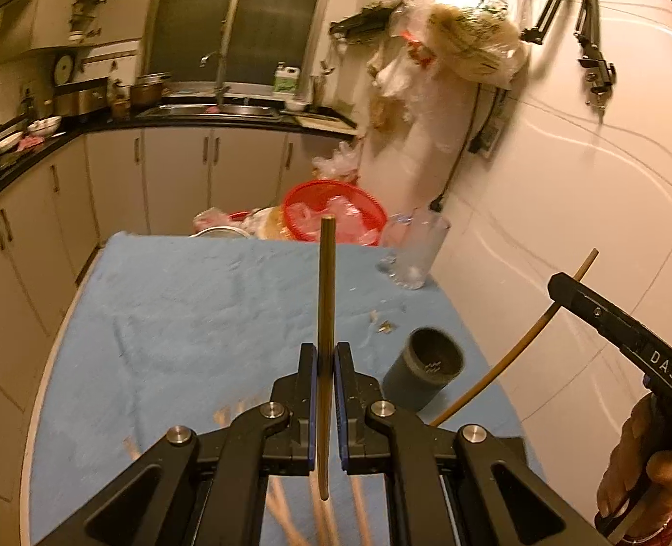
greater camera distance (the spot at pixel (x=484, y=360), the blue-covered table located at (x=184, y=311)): The spot at pixel (x=484, y=360).
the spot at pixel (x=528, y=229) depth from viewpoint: 50.4 cm.
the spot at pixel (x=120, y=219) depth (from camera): 133.5 cm.
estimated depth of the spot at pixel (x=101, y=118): 101.1 cm.
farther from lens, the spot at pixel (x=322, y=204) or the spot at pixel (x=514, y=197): The spot at pixel (x=322, y=204).
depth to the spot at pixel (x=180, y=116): 115.2 cm.
